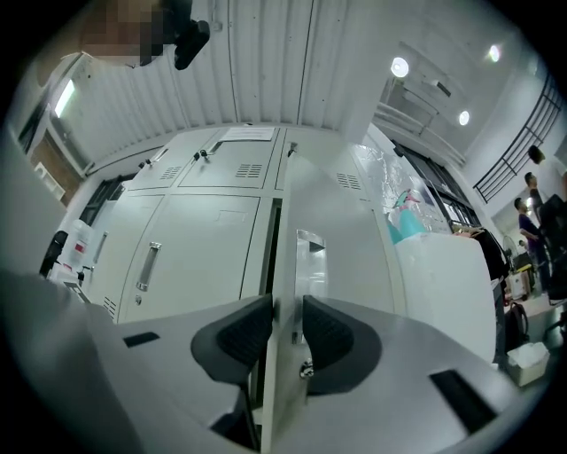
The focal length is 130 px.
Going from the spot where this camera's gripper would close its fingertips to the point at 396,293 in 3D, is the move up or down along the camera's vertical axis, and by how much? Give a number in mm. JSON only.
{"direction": "down", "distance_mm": 84}

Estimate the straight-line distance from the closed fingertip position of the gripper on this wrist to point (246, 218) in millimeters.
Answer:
208

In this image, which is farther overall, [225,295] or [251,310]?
[225,295]

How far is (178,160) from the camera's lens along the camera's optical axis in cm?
39.2

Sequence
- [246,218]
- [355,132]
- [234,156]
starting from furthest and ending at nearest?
1. [355,132]
2. [234,156]
3. [246,218]

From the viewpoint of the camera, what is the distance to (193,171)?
35.8 centimetres

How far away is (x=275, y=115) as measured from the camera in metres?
1.315

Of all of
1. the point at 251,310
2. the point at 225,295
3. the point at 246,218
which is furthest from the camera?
the point at 246,218

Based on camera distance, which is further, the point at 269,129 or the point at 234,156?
the point at 269,129

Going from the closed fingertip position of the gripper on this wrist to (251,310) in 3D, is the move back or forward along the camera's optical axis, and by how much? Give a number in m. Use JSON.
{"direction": "back", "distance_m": 0.029}

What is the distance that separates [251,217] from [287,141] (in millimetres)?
376

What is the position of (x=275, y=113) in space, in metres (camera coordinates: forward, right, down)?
(1.288, -0.141, -1.352)

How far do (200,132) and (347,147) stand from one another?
707mm

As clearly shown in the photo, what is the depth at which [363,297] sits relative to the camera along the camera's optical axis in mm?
186

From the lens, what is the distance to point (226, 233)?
0.262m

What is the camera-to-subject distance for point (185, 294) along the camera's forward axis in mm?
196

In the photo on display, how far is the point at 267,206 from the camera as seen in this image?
11.97 inches

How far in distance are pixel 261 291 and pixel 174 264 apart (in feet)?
0.623

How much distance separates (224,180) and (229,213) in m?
0.120

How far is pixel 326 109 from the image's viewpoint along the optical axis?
1196 millimetres

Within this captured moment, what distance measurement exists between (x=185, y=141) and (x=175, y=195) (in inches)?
15.56

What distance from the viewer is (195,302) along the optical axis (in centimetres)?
19.2

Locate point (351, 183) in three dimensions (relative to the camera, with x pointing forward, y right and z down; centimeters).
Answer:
(36.7, 19.2, -13.1)

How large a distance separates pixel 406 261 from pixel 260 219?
35.0 cm

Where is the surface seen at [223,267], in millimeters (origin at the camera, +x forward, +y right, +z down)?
(229, -117, 73)

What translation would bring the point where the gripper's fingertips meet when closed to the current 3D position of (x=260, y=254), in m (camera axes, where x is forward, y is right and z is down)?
(0.141, -0.044, -0.003)

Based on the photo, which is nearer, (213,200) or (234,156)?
(213,200)
